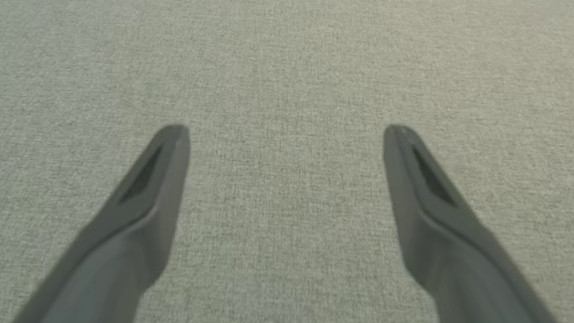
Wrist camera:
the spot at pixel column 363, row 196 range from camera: 23.0 centimeters
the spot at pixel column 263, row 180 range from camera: 23.2 centimeters
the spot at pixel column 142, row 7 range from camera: 34.1 centimeters
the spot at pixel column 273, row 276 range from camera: 20.1 centimeters
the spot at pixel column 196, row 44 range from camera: 30.7 centimeters
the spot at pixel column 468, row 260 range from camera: 7.5 centimeters
